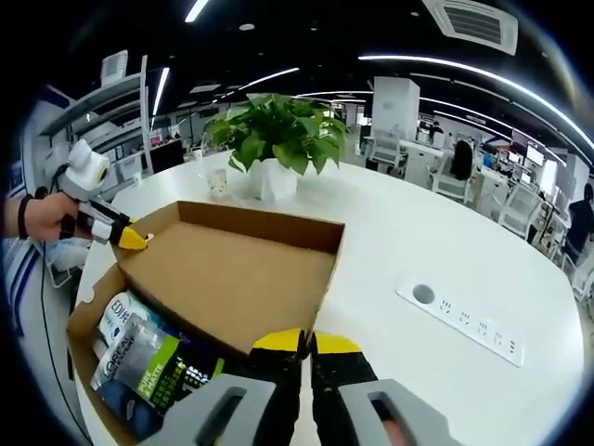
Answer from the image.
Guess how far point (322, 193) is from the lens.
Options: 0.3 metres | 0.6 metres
0.6 metres
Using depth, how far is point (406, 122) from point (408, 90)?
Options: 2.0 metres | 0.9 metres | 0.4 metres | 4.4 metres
0.9 metres
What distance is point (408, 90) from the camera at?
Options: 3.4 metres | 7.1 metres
3.4 metres
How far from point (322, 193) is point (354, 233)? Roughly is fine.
0.2 metres.
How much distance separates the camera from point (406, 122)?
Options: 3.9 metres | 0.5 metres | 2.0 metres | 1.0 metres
3.9 metres
